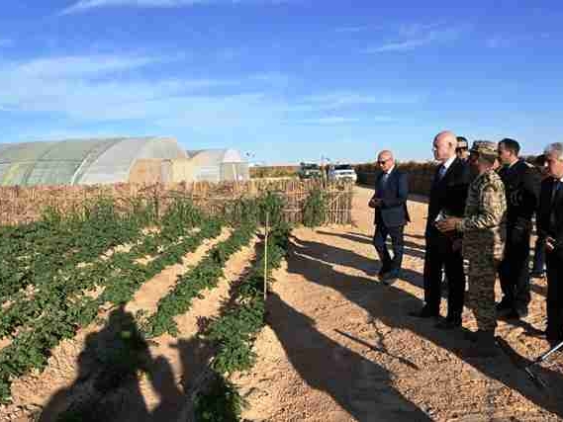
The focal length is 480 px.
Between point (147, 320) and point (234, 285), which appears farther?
point (234, 285)

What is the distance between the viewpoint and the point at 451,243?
14.5ft

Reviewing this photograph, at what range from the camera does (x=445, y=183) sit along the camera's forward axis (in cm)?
449

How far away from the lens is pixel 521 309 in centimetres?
490

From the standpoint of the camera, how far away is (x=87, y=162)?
2076cm

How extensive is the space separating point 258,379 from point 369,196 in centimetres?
2114

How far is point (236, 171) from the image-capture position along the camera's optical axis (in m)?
27.1

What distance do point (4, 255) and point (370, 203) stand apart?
22.6ft

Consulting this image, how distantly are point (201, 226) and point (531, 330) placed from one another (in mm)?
9166

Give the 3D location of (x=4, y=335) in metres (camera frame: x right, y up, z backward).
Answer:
(-3.17, -1.43, -5.52)

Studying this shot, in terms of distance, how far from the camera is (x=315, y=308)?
5.92 meters

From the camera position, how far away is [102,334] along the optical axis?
556 centimetres

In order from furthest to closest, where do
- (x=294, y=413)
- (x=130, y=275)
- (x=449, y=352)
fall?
(x=130, y=275) → (x=449, y=352) → (x=294, y=413)

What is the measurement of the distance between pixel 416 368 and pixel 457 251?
44.9 inches

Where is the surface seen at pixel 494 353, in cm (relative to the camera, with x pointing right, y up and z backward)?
(179, -120, -400)

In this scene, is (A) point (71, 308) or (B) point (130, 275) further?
(B) point (130, 275)

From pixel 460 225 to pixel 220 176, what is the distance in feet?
75.5

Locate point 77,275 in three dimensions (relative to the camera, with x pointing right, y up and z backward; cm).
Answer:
(-306, -97, -721)

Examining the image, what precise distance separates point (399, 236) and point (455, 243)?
71.1 inches

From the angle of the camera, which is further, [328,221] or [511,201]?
[328,221]

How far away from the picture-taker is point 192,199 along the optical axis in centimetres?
1365

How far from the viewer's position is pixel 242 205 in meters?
13.4

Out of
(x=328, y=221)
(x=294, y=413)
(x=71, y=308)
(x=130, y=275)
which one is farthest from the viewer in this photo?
(x=328, y=221)
